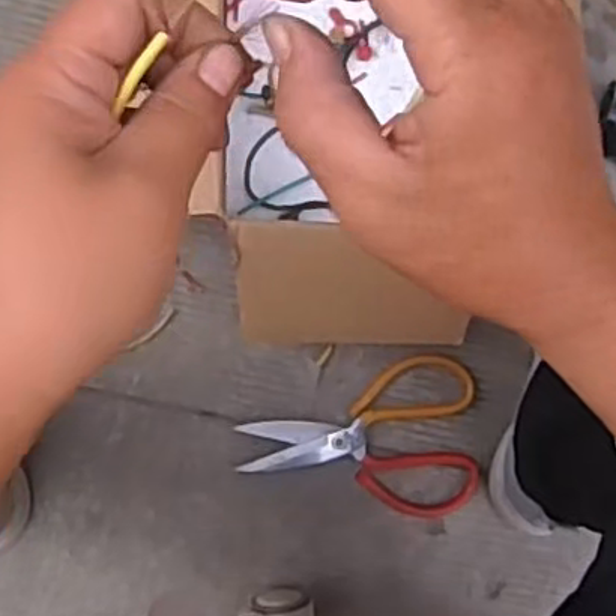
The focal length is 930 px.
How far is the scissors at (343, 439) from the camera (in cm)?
79.4
